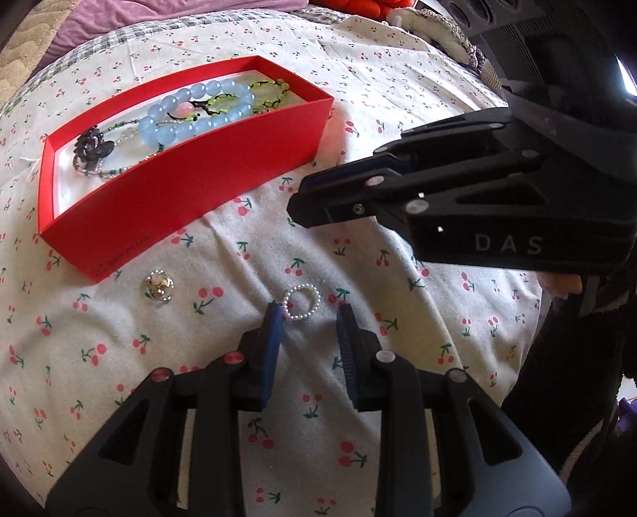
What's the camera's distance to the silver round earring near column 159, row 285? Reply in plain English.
I'd estimate 11.3 centimetres.
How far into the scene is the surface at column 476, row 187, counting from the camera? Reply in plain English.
5.6 centimetres or so.
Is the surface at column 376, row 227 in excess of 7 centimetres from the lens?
yep
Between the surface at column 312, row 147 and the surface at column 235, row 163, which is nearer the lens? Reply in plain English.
The surface at column 235, row 163 is closest.
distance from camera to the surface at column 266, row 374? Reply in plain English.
Close to 7.3 centimetres.
